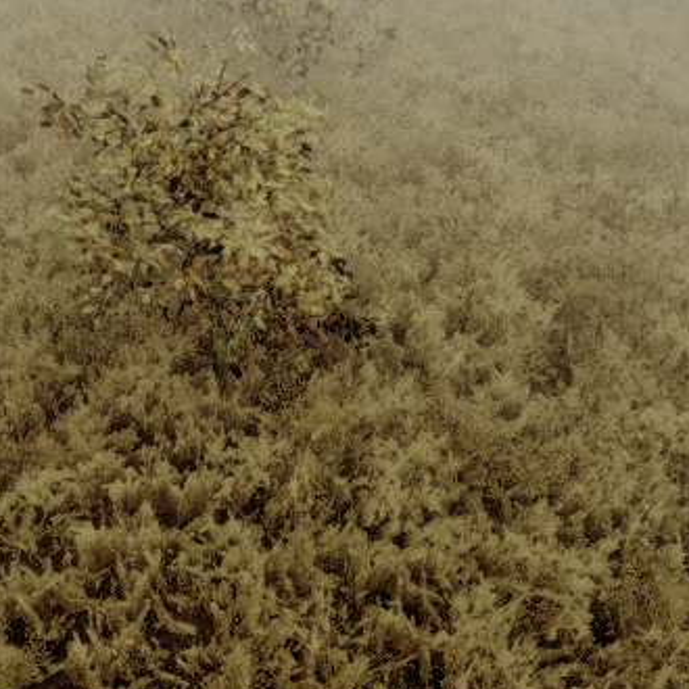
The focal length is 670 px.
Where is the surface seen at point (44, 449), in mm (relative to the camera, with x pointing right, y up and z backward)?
(-1729, -591, -3772)

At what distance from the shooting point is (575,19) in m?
11.0

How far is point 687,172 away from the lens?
7.48m

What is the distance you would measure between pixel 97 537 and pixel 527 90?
24.8 feet

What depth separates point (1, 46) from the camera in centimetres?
679

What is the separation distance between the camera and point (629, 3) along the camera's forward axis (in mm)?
12537

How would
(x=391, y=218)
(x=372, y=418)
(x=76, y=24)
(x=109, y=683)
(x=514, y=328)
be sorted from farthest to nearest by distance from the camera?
(x=76, y=24), (x=391, y=218), (x=514, y=328), (x=372, y=418), (x=109, y=683)

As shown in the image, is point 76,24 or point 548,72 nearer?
point 76,24

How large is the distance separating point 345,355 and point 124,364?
5.57 feet

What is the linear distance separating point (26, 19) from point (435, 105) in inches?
206

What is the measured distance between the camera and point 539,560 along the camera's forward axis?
4015 millimetres

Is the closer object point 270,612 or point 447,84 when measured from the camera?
point 270,612

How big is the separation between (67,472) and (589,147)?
22.7 feet

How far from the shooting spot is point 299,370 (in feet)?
14.8

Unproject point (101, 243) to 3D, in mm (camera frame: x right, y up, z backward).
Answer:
(-1519, 638, -3957)

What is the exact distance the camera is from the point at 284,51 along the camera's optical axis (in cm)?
789

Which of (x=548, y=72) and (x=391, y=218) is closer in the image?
(x=391, y=218)

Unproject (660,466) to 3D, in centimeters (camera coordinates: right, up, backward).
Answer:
(192, -71, -460)

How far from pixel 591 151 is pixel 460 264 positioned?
125 inches

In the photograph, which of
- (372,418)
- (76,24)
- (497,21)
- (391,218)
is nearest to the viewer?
(372,418)

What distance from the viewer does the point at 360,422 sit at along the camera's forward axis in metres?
4.46

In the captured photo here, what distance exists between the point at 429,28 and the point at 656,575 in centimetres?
805

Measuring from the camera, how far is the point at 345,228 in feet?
19.2
